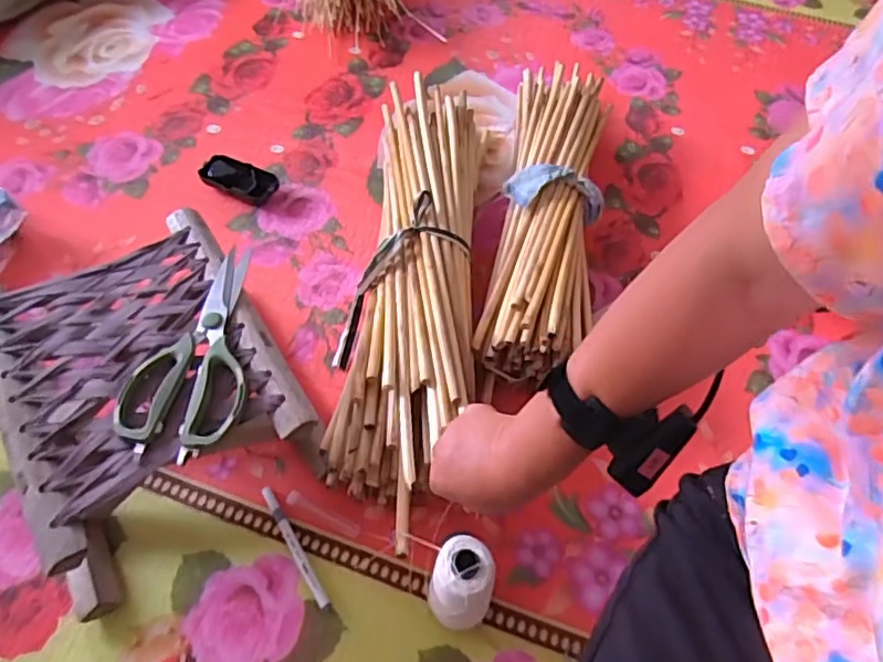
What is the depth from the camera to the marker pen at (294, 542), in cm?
61.9
